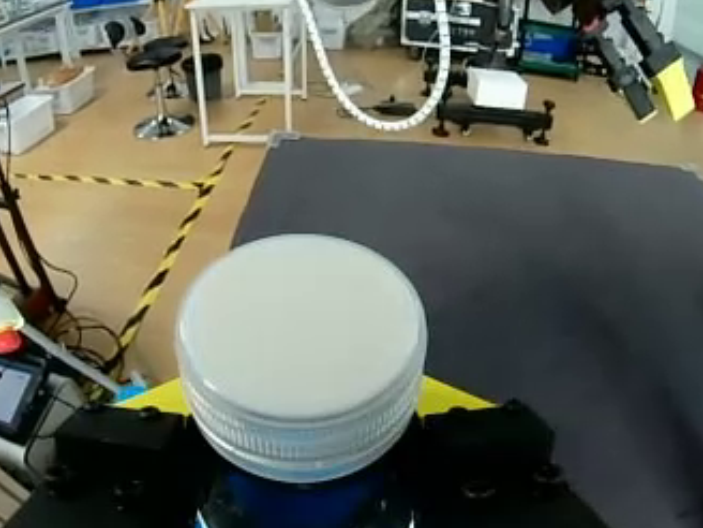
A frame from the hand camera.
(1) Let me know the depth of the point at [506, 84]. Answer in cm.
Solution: Around 216.5 cm.
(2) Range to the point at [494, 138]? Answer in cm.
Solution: Depth: 230.7 cm.
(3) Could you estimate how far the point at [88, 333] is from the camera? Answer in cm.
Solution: Around 119.4 cm.
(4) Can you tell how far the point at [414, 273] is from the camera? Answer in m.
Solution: The camera is 0.395 m from the point at [414, 273].
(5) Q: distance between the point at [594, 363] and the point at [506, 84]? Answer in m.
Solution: 2.196 m
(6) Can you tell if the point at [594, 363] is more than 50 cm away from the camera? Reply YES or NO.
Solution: NO
